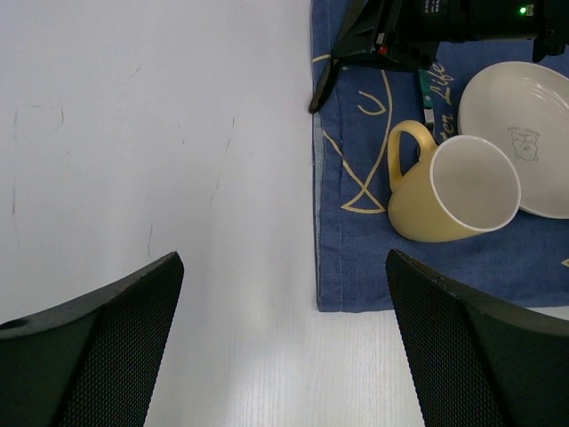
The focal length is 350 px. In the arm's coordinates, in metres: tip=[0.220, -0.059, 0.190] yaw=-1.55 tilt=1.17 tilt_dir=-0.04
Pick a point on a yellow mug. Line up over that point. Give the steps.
Yellow mug: at (460, 191)
Spot straight below the gripper: (257, 289)
Offset right in the image ~ 0.184 m
Offset up in the image ~ 0.086 m
Image right, in the arm's axes = (cos(yaw), sin(yaw)) = (cos(-1.55), sin(-1.55)) = (0.021, -1.000)
Image up, in the arm's axes = (-sin(yaw), cos(yaw)) = (1.000, 0.021)
Move = offset right * image right + offset up * image up = 0.184 * (0.021, -1.000) + 0.086 * (1.000, 0.021) = (0.090, -0.182) m
Target = tip + move = (0.220, -0.059) + (0.090, -0.182) = (0.310, -0.241) m
Distance to move = sqrt(0.090**2 + (-0.182)**2) = 0.203 m
Lined up before moving (within 0.02 m)? 0.203 >= 0.02, so no
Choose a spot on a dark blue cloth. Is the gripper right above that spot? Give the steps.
Dark blue cloth: at (516, 262)
Spot straight below the gripper: (257, 289)
Offset right in the image ~ 0.269 m
Offset up in the image ~ 0.027 m
Image right, in the arm's axes = (cos(yaw), sin(yaw)) = (cos(-1.55), sin(-1.55)) = (0.021, -1.000)
Image up, in the arm's axes = (-sin(yaw), cos(yaw)) = (1.000, 0.021)
Move = offset right * image right + offset up * image up = 0.269 * (0.021, -1.000) + 0.027 * (1.000, 0.021) = (0.033, -0.268) m
Target = tip + move = (0.220, -0.059) + (0.033, -0.268) = (0.253, -0.327) m
Distance to move = sqrt(0.033**2 + (-0.268)**2) = 0.270 m
Lined up (within 0.02 m)? 0.270 >= 0.02, so no
